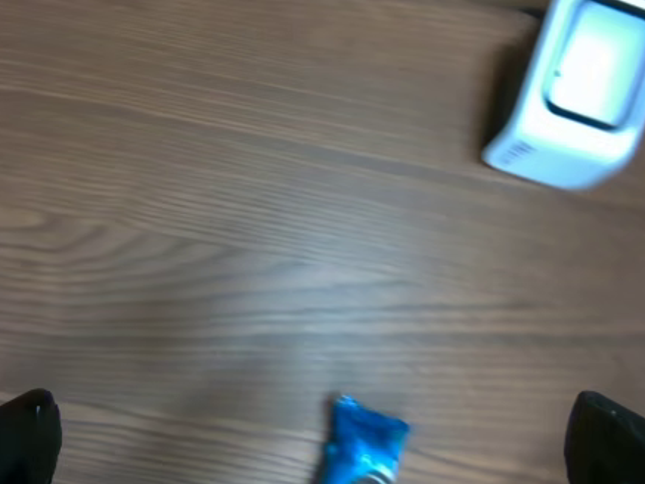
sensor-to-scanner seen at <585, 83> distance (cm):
34.4
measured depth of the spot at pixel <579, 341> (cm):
38.7
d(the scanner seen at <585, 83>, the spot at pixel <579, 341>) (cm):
19.7
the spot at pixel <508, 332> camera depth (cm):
37.8
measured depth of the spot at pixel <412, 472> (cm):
34.5
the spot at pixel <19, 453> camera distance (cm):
8.0
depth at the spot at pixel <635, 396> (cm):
38.7
